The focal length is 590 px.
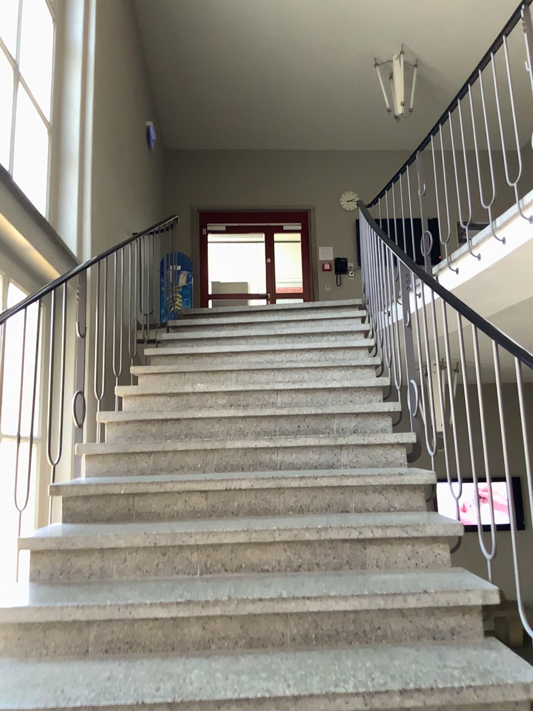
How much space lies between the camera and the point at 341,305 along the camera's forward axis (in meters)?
4.99

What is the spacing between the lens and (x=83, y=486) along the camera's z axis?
2.61 m

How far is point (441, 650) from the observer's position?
5.72 feet

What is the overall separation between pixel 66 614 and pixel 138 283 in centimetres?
318

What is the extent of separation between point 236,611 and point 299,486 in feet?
2.57

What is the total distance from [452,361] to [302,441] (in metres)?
0.88

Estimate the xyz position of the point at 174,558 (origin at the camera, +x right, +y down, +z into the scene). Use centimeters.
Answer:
(-32, 75, 210)

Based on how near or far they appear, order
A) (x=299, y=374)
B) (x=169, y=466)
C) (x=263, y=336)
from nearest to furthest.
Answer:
(x=169, y=466) → (x=299, y=374) → (x=263, y=336)

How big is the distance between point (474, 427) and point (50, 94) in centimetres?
347

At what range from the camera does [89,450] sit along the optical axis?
2.83 metres

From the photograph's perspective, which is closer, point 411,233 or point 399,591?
point 399,591

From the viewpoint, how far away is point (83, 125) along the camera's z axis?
4.21 metres

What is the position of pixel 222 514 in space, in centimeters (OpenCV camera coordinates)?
(-18, 69, 245)

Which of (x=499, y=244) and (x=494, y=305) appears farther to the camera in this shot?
(x=494, y=305)

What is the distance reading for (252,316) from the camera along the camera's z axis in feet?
15.8

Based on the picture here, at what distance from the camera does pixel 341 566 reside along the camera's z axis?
2.11 m

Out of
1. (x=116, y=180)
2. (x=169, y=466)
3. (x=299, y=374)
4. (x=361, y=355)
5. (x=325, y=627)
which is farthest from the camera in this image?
(x=116, y=180)

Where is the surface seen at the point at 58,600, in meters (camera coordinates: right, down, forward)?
(-0.66, 0.81, 1.89)

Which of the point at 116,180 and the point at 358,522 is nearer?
the point at 358,522

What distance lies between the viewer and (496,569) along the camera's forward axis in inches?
74.0

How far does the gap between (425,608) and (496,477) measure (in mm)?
464

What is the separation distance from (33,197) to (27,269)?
1.81 feet

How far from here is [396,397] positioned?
3.31 m
